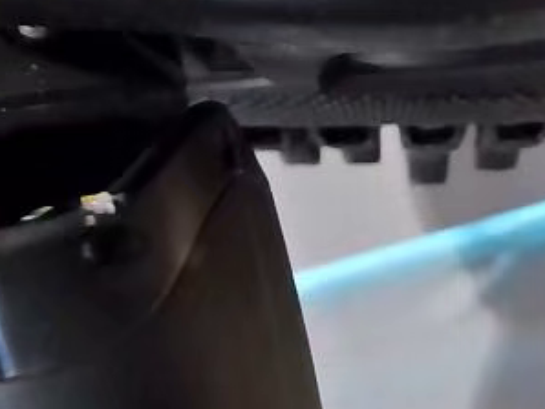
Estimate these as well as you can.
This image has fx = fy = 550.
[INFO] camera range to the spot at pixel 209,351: 2.6 inches
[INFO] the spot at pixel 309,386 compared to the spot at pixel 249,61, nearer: The spot at pixel 249,61
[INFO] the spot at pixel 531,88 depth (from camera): 2.8 inches
